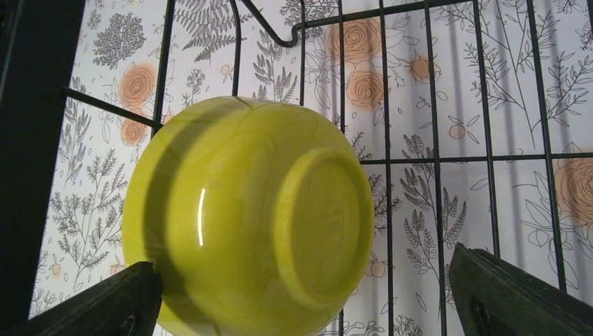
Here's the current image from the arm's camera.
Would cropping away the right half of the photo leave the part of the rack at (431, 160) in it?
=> no
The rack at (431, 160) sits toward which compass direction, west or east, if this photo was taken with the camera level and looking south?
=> west
